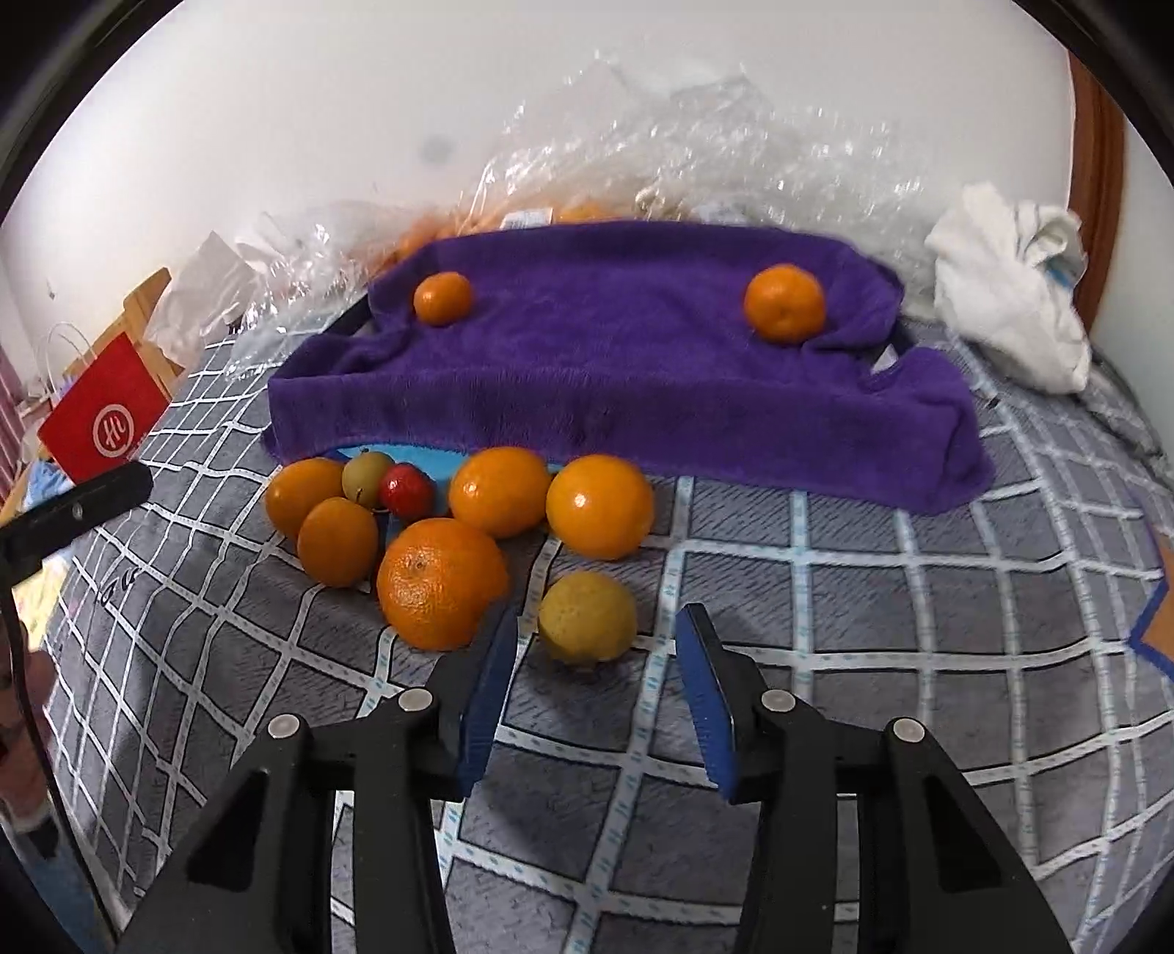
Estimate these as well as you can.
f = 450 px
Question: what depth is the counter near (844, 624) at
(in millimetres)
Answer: That's 120 millimetres.

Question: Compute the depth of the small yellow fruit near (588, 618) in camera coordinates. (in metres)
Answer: It's 0.111 metres away.

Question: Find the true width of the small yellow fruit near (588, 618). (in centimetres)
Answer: Looks like 2.6 centimetres.

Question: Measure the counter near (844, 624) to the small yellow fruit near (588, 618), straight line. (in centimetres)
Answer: Around 7.9 centimetres, point to point.

